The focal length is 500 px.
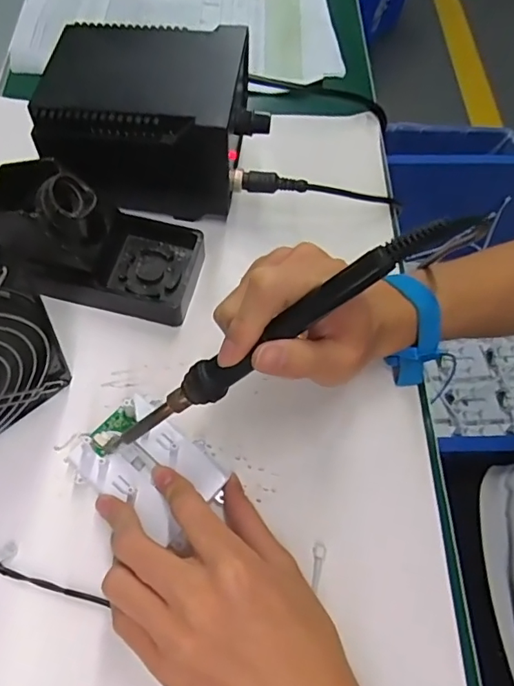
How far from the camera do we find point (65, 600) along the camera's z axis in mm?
261

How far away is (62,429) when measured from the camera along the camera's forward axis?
12.20 inches

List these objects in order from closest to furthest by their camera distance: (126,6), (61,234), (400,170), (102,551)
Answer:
(102,551), (61,234), (126,6), (400,170)

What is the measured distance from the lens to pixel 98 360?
1.102 feet

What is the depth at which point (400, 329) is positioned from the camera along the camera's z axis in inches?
12.67

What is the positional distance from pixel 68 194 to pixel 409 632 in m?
0.34

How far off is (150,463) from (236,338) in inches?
4.30

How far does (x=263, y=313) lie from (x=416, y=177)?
0.58 metres

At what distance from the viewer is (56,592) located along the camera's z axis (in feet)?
0.86

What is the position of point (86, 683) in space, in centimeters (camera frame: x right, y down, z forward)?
(-8.9, 17.6, 24.6)

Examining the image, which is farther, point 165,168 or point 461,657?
point 165,168

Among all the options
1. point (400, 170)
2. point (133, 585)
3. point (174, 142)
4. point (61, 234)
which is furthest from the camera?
point (400, 170)

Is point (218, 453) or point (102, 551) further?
point (218, 453)

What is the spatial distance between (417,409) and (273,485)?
0.369 ft

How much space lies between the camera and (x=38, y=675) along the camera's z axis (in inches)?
9.62

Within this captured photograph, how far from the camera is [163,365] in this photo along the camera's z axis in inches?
13.36

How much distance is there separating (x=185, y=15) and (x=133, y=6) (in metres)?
0.06

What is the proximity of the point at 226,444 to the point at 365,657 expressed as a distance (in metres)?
0.14

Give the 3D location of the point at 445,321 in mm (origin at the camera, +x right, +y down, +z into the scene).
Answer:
(122, -14, 346)

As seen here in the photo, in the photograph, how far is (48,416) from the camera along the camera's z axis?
31.5 cm

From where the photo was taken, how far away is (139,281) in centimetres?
35.9

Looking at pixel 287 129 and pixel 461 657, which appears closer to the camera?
pixel 461 657

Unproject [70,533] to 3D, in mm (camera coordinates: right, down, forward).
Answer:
(-110, 111, 280)
